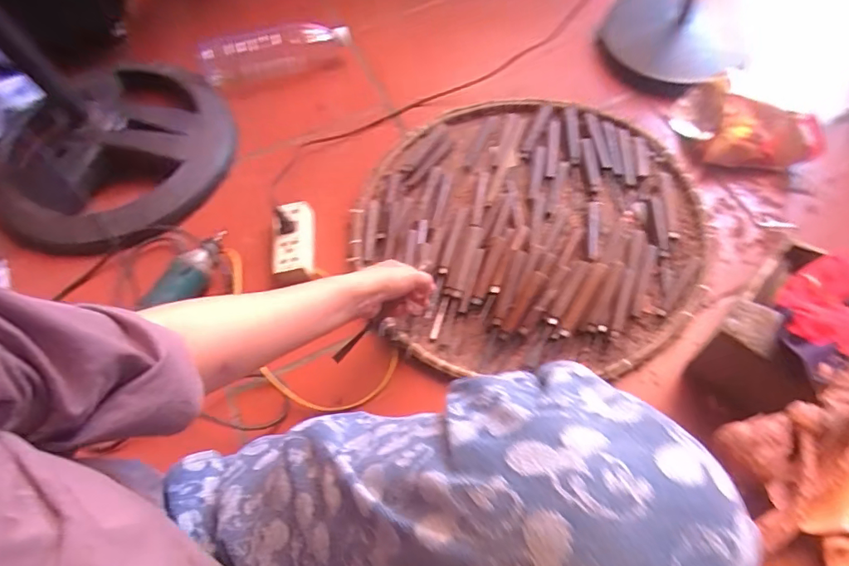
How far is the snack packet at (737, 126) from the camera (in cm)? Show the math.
Opposite edges: (688, 91), (807, 161)
Actual size: about 22.1 cm
Size in pixels = sqrt((807 - 688)^2 + (161 - 91)^2) = 138 px
Focal length: about 480 px
Distance = focal length * actual size / size in pixels = 480 * 22.1 / 138 = 76.9 cm
